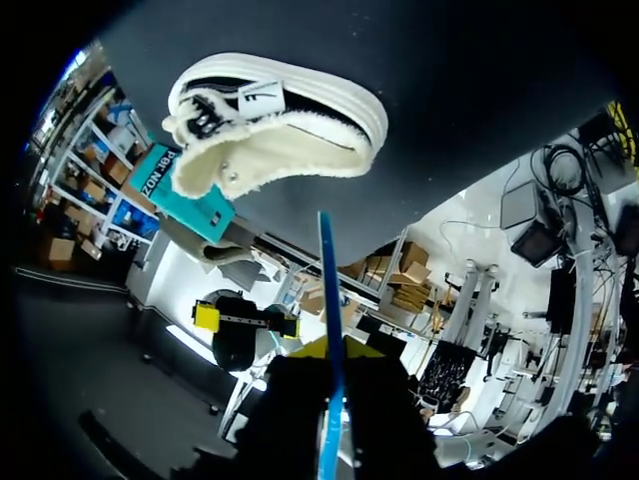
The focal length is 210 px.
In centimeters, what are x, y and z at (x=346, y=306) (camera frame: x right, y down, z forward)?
(11.8, 43.4, 177.9)

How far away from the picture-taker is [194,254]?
1.648 meters

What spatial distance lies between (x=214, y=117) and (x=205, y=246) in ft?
6.124

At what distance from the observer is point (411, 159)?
176mm

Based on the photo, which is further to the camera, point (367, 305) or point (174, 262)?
point (174, 262)

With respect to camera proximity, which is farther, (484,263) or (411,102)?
(484,263)

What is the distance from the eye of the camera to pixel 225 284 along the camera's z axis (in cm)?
319.7

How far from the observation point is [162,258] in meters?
3.005

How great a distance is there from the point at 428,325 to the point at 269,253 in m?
2.668

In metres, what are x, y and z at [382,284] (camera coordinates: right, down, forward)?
(0.345, 0.196, 1.425)

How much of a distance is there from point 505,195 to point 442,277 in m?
1.796

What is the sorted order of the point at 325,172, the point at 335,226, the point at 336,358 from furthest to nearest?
the point at 335,226
the point at 325,172
the point at 336,358

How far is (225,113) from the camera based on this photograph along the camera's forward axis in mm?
114

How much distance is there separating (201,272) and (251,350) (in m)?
3.664

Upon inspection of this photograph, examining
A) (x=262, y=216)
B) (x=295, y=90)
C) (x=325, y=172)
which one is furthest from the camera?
(x=262, y=216)

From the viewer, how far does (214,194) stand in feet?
1.747

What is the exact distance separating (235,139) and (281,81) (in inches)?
2.32

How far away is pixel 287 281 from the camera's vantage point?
1.383m

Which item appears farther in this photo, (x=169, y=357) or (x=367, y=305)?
(x=169, y=357)

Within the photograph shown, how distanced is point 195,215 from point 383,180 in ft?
1.699

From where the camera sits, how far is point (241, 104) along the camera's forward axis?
112 mm

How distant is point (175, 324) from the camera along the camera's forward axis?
2993 millimetres

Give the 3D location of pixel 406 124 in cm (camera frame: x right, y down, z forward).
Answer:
(6.1, -10.9, 14.1)
